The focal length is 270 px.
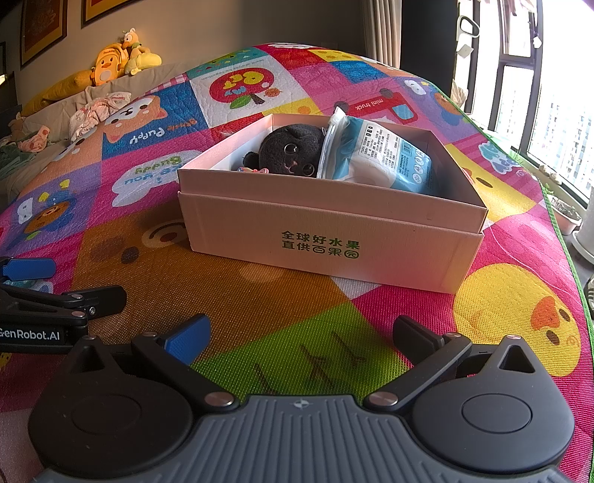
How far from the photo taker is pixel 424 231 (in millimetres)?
148

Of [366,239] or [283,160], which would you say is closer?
[366,239]

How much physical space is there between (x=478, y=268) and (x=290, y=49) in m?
0.642

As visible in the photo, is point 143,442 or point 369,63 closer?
point 143,442

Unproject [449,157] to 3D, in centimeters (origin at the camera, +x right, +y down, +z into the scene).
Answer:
(13.1, -7.4, 20.7)

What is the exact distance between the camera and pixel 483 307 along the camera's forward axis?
157 mm

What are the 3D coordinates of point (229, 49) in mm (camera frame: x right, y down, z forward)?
(-349, -988, 1150)

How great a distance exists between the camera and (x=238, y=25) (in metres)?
1.079

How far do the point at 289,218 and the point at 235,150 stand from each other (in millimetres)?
114

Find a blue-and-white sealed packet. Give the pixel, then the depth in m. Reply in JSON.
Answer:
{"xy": [383, 160], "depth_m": 0.196}

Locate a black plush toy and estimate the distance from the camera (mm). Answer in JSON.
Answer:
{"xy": [292, 154], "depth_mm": 211}

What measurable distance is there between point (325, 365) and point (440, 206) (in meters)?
0.105

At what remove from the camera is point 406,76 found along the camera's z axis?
50.5 centimetres

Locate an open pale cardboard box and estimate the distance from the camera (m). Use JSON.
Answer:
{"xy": [335, 242], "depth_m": 0.168}

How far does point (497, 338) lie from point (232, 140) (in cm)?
25.8

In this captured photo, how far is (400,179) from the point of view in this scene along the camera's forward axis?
0.194 meters

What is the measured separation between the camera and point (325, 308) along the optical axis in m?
0.164

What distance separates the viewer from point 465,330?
145mm

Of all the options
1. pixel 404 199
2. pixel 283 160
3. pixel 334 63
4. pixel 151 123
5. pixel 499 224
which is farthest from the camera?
pixel 334 63

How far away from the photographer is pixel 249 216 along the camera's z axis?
173 millimetres
